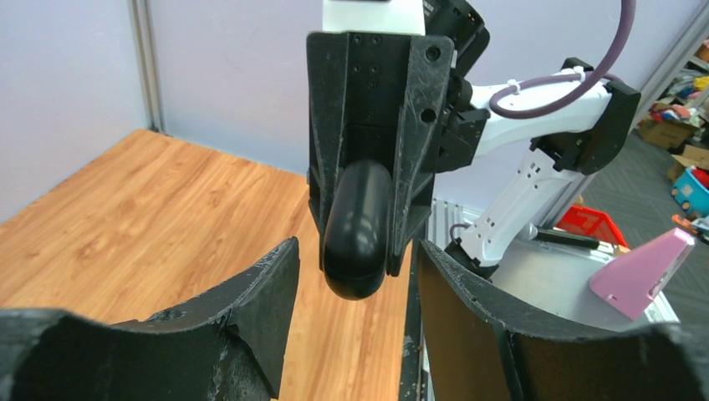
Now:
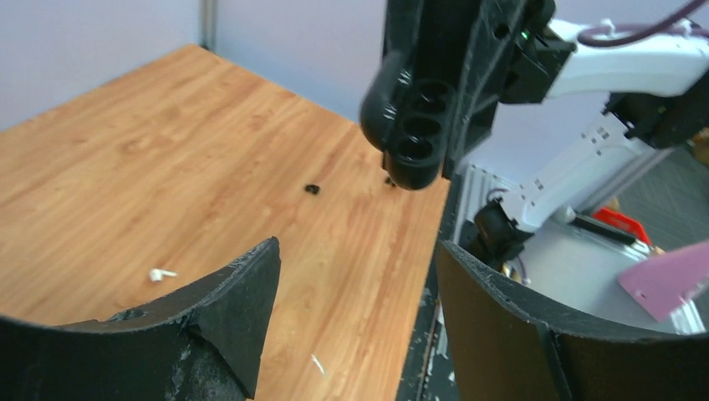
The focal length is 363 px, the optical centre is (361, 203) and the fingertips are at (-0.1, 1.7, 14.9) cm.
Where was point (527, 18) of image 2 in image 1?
[447, 98]
